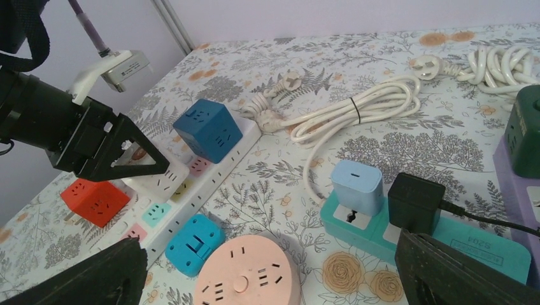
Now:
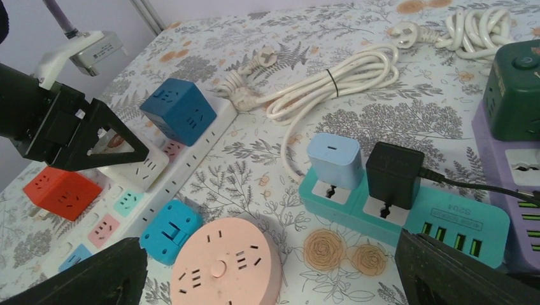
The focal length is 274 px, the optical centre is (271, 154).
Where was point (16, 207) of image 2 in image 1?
[50, 210]
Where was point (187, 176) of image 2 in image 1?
[211, 191]
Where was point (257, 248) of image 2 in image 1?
[279, 266]
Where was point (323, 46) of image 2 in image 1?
[346, 73]
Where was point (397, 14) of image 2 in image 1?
[419, 46]
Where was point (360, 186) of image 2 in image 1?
[380, 213]
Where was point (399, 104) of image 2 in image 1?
[420, 134]
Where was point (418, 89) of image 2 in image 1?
[439, 120]
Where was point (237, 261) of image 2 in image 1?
[258, 278]
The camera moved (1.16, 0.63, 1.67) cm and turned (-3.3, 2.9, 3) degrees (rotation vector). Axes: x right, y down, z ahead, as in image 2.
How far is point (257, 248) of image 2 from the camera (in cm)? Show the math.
In image 1: (279, 266)
Lens distortion: small
Without the rotation = (279, 266) rotated by (3.3, -2.9, -3) degrees = (270, 248)
Shift in x = 270 - 257 = 13 px
Pixels from centre = 270 - 271 = -1 px
Depth = (focal length * move right - pixels from centre * move ahead) / shift = (274 * 1.16 - (-1) * 1.67) / 13 = (317.84 - (-1.67)) / 13 = 319.51 / 13 = 24.6 cm
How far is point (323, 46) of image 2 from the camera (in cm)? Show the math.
In image 1: (346, 73)
Lens distortion: small
Without the rotation = (346, 73) rotated by (3.3, -2.9, -3) degrees = (328, 53)
Shift in y = 53 - 46 = 7 px, too small to triangulate
Estimated depth ≈ 44.4 cm
